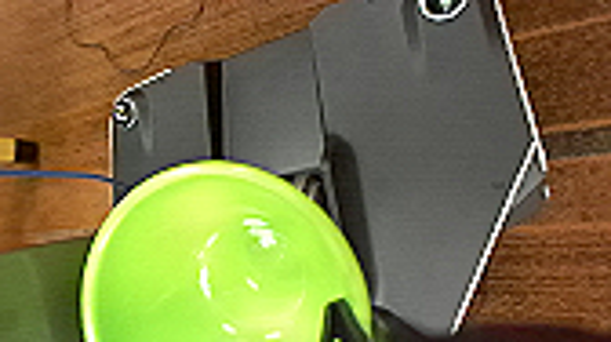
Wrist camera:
Q: Can you tell me which is farther away, the surface at (165, 318) or the surface at (34, 231)?
A: the surface at (34, 231)
Q: does the camera sit more than 6 centimetres from the green bowl at (227, 260)
A: yes
Q: Tell me how far into the scene the surface at (314, 23) sits, measured from the camera.
A: 46.9 centimetres
Q: Which of the surface at (30, 267) and the surface at (321, 201) is at the greater distance from the camera?
A: the surface at (321, 201)
Q: Along the viewing direction, how far away is the surface at (23, 212)?
A: 104.7 centimetres
